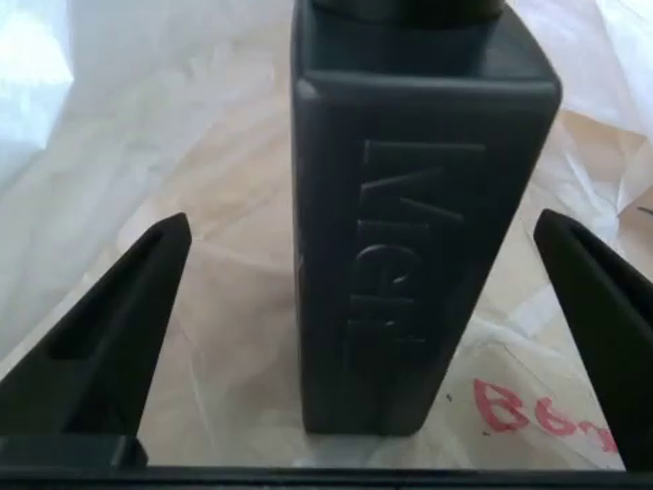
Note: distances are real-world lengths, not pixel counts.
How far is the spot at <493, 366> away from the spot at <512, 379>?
0.2 inches.

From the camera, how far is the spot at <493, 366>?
4.7 inches.

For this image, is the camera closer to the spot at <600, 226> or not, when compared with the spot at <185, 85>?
Yes.

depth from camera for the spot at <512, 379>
4.6 inches.

